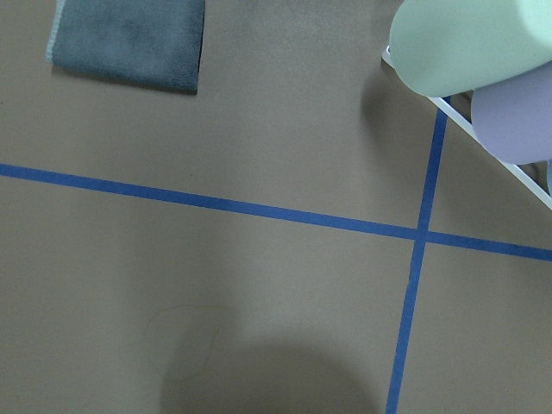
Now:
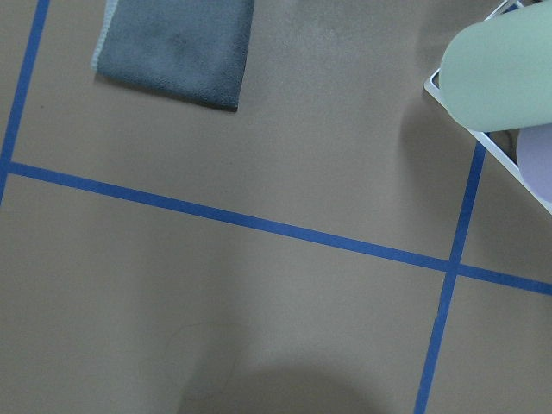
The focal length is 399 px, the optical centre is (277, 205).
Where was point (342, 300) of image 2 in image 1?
[315, 274]
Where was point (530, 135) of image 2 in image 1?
[482, 97]
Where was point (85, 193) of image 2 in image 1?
[52, 186]
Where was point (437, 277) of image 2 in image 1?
[406, 245]
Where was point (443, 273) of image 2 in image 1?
[412, 242]
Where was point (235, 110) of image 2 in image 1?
[194, 93]
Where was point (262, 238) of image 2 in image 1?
[231, 219]
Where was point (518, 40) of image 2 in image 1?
[456, 0]
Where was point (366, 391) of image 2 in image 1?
[344, 361]
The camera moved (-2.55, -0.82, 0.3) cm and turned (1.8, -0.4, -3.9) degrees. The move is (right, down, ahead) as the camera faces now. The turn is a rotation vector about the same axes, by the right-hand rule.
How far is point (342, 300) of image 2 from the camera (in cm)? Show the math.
Match in image 1: (315, 274)
Lens distortion: small
With the camera's turn undone = (315, 274) rotated by (-1.8, 0.4, 3.9) degrees = (313, 290)
Disparity in x = 313 - 342 = -29 px
Pixels from centre = 313 - 277 = 36 px
Depth = (focal length * move right - pixels from centre * move ahead) / disparity = (399 * (-2.55) - 36 * 0.3) / (-29) = (-1017.45 - 10.8) / (-29) = -1028.25 / (-29) = 35.5 cm
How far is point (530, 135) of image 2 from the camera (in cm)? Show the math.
Match in image 1: (482, 97)
Lens distortion: small
With the camera's turn undone = (482, 97) rotated by (-1.8, 0.4, 3.9) degrees = (490, 124)
Disparity in x = 490 - 530 = -40 px
Pixels from centre = 490 - 277 = 213 px
Depth = (focal length * move right - pixels from centre * move ahead) / disparity = (399 * (-2.55) - 213 * 0.3) / (-40) = (-1017.45 - 63.9) / (-40) = -1081.35 / (-40) = 27.0 cm
